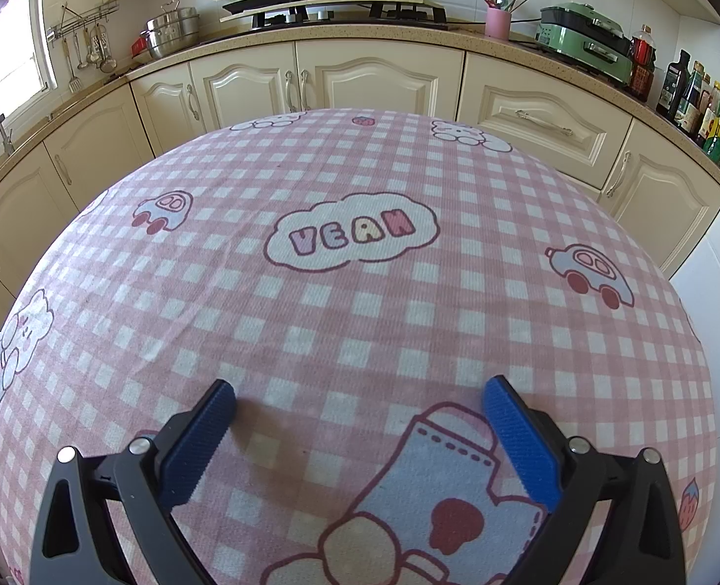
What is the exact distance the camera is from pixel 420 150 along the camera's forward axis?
0.721 ft

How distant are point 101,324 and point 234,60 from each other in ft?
2.76

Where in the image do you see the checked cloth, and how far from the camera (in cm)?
[355, 311], 13.4 cm

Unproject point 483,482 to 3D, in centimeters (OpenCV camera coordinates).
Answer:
(4.5, 6.9, 8.8)

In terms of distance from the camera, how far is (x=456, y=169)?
0.20m

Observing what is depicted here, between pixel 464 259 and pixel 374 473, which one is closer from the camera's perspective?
pixel 374 473

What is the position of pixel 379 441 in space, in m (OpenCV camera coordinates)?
(0.007, 0.054, 0.100)

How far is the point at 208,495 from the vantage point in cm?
8.4

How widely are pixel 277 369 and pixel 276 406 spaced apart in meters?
0.02

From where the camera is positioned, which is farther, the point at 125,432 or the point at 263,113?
the point at 263,113

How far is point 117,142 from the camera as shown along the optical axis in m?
0.80

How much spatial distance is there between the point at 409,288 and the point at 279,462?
0.308ft

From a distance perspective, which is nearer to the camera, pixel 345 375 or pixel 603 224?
pixel 345 375

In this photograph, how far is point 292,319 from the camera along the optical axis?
13.2 cm

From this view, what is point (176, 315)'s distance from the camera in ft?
0.43

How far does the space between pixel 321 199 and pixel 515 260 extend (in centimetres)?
12.1

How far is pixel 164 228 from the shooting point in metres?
0.17

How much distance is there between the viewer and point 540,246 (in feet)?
0.52
